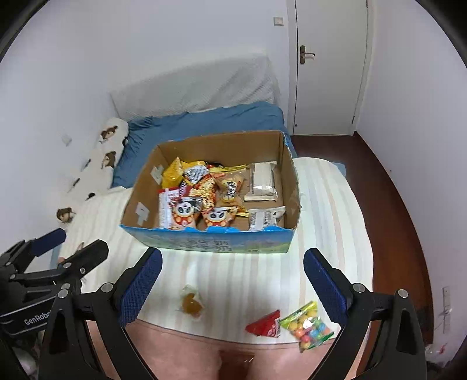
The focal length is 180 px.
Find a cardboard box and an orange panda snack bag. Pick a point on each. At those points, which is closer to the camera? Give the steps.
Cardboard box: at (231, 149), depth ≈ 44.1 cm
Orange panda snack bag: at (221, 217), depth ≈ 34.8 cm
Comparison: 34.8 < 44.1
Closer: orange panda snack bag
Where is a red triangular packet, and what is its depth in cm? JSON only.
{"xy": [268, 326], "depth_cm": 24.5}
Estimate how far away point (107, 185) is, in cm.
99.5
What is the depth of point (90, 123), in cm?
104.3
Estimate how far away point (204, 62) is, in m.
1.143
